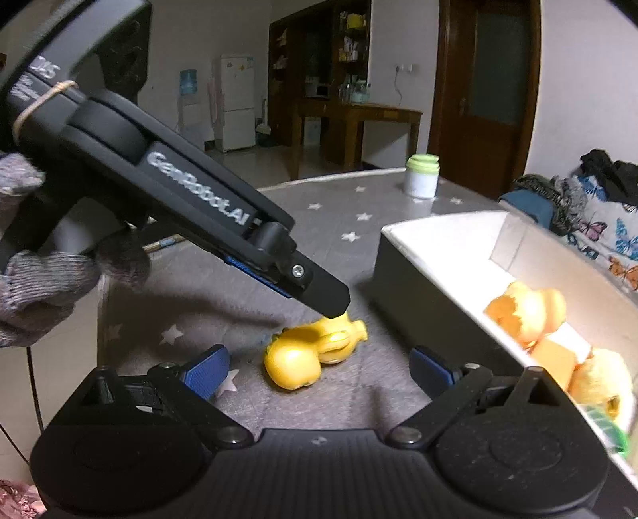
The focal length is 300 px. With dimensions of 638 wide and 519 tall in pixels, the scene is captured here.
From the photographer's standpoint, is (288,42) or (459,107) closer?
(459,107)

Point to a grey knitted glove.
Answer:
(48,280)

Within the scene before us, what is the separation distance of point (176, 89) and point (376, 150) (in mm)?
2985

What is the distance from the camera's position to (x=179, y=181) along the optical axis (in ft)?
0.24

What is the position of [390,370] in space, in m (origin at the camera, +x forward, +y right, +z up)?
(0.201, 0.052, -0.067)

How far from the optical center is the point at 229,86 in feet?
10.94

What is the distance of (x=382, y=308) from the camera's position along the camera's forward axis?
241mm

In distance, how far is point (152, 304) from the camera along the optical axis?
245 mm

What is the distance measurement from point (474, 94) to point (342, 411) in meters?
2.55

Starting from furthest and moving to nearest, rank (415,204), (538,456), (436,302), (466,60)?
(466,60), (415,204), (436,302), (538,456)

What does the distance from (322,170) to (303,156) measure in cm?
67.5

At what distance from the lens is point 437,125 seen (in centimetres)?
201.1

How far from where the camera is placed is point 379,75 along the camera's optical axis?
7.426 feet

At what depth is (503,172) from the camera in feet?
5.93

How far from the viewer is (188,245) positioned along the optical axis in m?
0.34

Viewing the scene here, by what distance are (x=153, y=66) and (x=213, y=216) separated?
4584 mm

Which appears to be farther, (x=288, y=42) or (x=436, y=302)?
(x=288, y=42)

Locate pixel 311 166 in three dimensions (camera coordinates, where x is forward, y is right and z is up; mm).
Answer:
(3160, -87, 1230)
